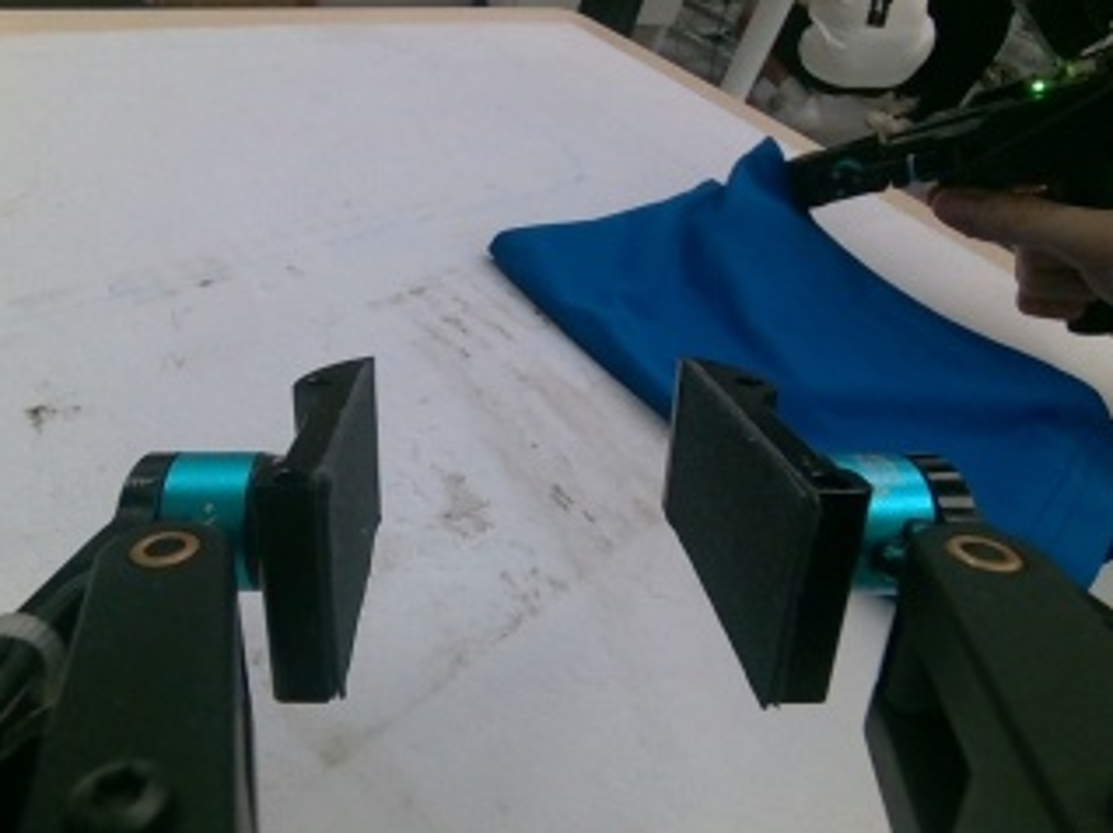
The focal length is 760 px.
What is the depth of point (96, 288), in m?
0.243
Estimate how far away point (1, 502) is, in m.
0.181
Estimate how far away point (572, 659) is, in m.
0.188
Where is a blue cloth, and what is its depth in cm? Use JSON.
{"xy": [708, 278], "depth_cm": 33.1}
